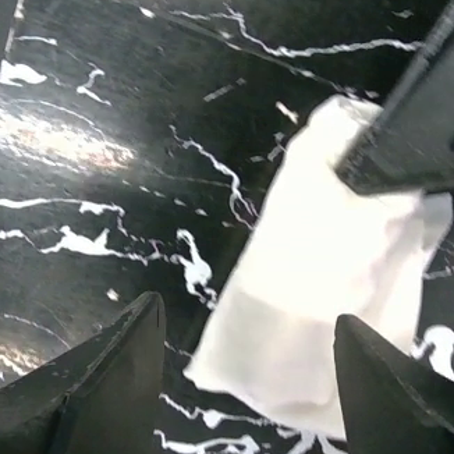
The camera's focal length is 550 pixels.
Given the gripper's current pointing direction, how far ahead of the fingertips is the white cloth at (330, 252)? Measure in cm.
2.9
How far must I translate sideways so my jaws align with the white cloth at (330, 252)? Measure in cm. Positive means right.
+2.7
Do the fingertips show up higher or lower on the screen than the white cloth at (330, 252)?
lower
